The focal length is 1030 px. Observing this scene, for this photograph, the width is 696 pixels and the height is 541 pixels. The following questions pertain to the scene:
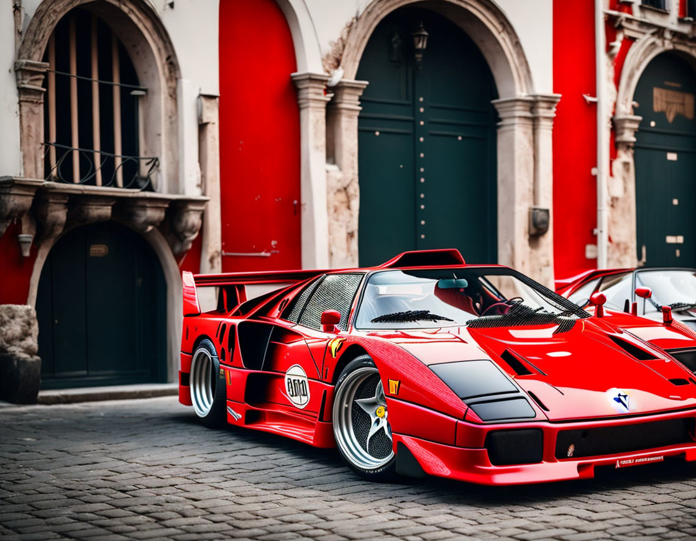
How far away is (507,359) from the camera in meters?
5.53

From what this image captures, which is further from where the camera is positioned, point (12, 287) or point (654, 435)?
point (12, 287)

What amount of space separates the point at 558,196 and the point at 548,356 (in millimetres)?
10650

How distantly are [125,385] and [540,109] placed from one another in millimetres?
7480

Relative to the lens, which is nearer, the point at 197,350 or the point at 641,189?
the point at 197,350

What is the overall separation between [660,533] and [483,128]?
11657mm

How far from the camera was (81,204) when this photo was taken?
10.7 metres

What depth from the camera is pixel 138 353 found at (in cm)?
1194

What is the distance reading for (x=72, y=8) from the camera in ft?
36.4

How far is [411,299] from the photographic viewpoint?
6339mm

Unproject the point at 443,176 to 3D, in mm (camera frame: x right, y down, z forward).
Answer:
(1394, -1371, 15019)

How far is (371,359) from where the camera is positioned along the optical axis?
5725mm

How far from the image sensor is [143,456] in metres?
6.74

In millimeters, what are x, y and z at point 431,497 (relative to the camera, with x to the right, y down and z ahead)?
(424, 1155, 5215)

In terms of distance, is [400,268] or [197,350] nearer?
[400,268]

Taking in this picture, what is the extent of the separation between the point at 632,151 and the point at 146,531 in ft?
45.7

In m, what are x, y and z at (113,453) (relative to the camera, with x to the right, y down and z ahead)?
(-1.58, 1.23, 6.90)

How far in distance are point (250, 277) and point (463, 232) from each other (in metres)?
7.71

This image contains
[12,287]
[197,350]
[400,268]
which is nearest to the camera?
[400,268]

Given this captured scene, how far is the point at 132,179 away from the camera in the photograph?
38.5ft

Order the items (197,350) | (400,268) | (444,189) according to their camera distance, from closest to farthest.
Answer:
(400,268)
(197,350)
(444,189)

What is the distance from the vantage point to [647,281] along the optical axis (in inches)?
365

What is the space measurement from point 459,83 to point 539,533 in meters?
11.5
